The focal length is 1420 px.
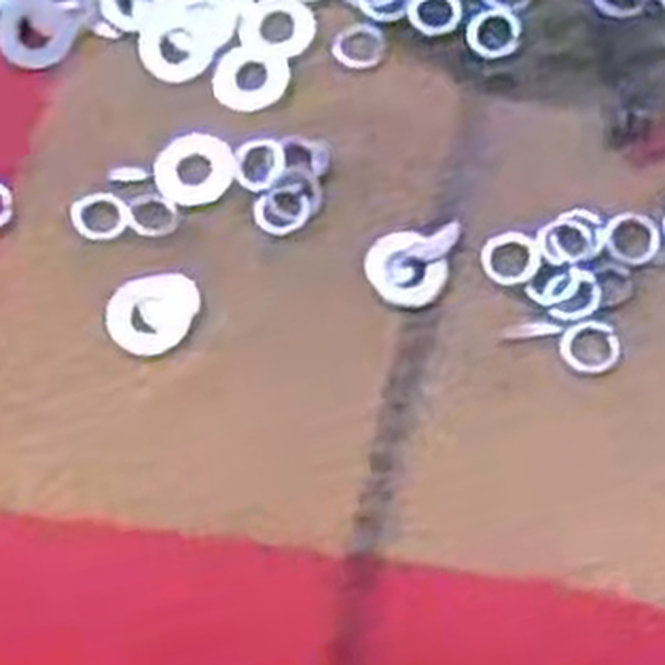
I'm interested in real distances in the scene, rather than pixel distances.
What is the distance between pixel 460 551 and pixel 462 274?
6.0 cm

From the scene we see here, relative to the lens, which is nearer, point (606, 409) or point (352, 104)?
point (606, 409)

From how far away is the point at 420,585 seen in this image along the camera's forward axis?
271mm

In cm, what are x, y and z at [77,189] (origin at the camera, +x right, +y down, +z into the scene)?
(-5.4, -3.0, 30.9)

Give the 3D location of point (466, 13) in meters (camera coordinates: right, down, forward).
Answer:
(0.030, -0.071, 0.320)

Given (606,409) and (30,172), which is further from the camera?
(30,172)

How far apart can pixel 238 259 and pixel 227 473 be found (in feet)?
0.154

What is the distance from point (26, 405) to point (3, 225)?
4.2cm

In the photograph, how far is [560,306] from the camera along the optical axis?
0.291 meters

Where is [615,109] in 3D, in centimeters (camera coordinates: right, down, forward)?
(6.1, -4.8, 30.8)

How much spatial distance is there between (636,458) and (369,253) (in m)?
0.070

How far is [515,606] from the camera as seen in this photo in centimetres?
26.8

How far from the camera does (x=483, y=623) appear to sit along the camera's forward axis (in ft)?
0.886

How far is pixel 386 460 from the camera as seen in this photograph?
28.0 centimetres

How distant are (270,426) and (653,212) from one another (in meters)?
0.092

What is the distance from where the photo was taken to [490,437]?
0.281 meters

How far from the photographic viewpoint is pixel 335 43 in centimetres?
32.0

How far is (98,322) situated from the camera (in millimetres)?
297

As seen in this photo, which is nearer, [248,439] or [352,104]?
[248,439]

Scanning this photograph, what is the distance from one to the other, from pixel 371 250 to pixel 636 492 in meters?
0.074

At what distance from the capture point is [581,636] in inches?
10.46
